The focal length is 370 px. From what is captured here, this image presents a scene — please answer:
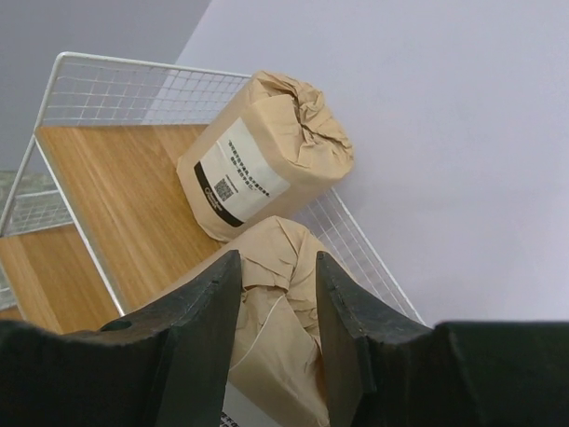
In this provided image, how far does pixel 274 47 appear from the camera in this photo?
437 millimetres

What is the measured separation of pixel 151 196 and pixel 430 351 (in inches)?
11.35

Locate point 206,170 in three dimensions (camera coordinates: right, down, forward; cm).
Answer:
(-6.1, -3.4, 28.5)

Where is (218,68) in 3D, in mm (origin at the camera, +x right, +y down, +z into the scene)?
(-91, -201, 507)

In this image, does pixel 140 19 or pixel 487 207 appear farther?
pixel 140 19

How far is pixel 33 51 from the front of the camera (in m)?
0.48

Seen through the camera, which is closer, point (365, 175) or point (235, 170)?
point (235, 170)

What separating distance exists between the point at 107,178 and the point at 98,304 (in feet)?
0.57

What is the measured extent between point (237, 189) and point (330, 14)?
23.7 centimetres

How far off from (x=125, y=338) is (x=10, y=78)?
0.60 meters

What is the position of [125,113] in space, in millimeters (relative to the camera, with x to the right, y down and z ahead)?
(-268, -169, 617)

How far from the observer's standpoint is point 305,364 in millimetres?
143

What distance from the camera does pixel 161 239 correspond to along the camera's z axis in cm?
28.0

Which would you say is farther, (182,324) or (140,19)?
(140,19)

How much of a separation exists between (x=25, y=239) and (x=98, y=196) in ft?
0.58

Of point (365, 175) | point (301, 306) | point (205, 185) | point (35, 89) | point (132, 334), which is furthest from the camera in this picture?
point (35, 89)

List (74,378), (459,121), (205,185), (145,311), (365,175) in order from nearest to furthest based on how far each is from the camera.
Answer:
(74,378) → (145,311) → (205,185) → (459,121) → (365,175)

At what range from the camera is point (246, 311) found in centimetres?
13.9

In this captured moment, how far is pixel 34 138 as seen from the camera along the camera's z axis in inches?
10.63

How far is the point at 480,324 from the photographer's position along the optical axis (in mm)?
34

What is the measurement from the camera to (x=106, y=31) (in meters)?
0.50

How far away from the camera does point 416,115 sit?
1.093 feet

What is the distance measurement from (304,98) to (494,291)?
0.23 meters
